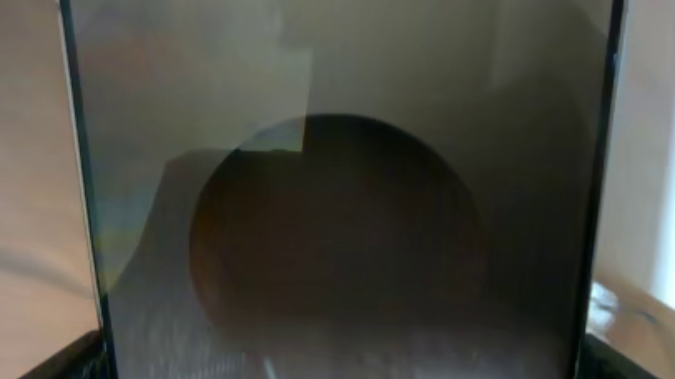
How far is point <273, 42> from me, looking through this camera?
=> Approximately 0.077 metres.
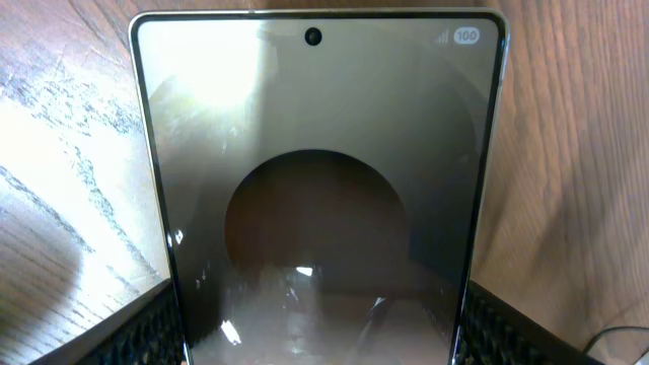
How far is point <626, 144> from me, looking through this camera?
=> Approximately 0.295 metres.
